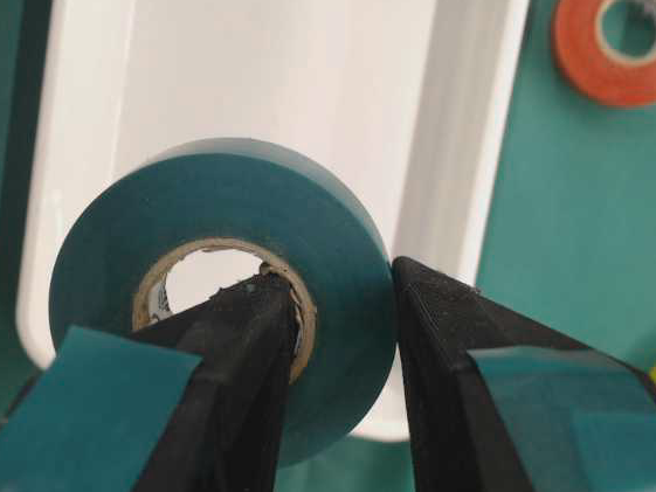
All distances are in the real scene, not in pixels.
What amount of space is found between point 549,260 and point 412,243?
7.1 centimetres

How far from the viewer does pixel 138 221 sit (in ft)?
0.48

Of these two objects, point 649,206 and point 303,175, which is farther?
point 649,206

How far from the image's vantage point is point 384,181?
393mm

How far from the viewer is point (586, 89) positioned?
0.36m

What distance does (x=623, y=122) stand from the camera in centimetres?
37.7

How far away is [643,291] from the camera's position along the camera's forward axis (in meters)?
0.39

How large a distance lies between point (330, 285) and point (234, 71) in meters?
0.27

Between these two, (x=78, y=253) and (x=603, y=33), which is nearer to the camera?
(x=78, y=253)

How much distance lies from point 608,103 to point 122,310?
28.5cm

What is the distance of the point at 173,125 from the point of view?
39.6 centimetres

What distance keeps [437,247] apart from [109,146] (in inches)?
7.14

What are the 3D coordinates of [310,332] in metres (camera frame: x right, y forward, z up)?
(-0.004, 0.152, -0.018)

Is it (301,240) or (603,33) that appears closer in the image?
(301,240)

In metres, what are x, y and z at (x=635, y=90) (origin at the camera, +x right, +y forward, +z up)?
(0.148, 0.357, 0.075)

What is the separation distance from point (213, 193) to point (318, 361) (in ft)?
0.14

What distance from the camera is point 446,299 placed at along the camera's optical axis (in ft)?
0.39

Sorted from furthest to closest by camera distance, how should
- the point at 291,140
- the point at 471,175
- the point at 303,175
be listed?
1. the point at 291,140
2. the point at 471,175
3. the point at 303,175

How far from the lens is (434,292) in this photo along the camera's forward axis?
0.406 ft

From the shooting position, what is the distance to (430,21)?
1.253ft

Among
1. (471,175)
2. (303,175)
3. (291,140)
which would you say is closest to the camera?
(303,175)

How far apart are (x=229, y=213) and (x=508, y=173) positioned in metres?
0.27

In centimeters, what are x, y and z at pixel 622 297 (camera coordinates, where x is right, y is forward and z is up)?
(15.3, 38.6, -2.7)
